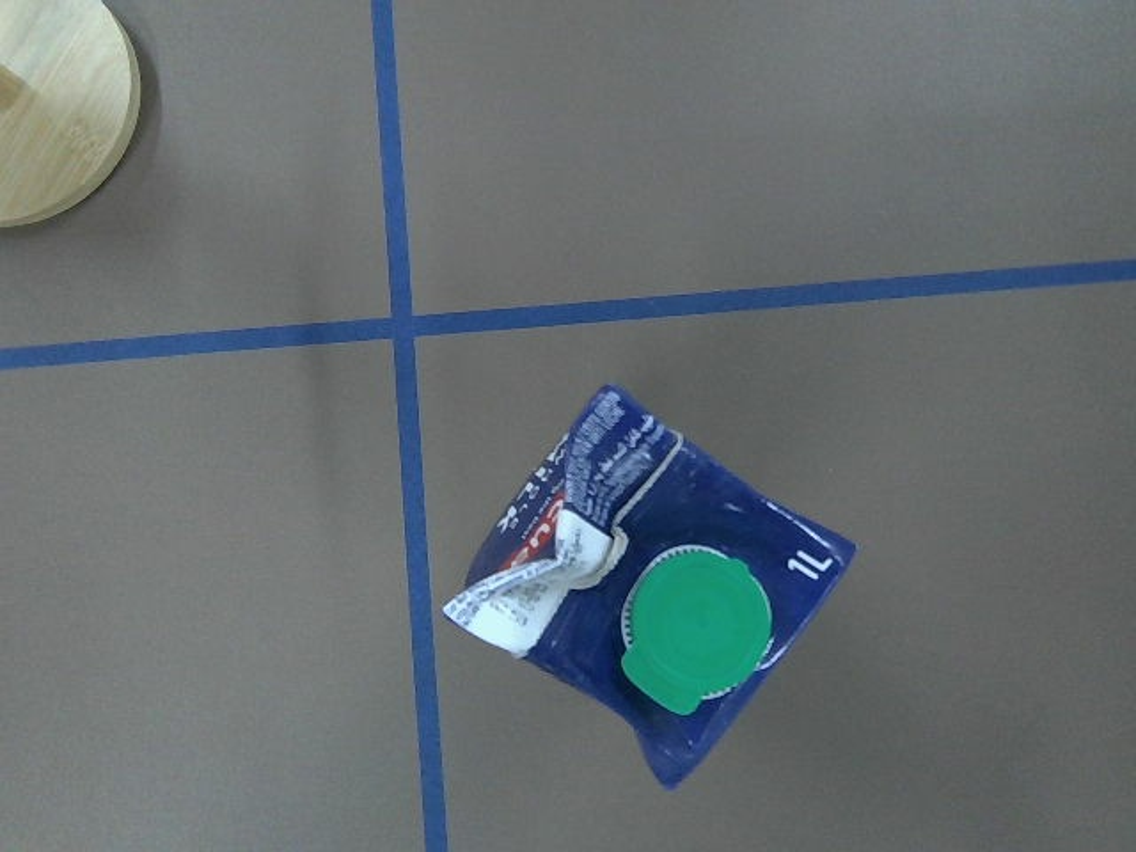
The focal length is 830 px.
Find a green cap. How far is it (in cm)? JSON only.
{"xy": [700, 607], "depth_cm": 18.2}
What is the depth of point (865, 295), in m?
0.387
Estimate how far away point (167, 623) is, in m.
0.378
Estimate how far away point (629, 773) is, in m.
0.373
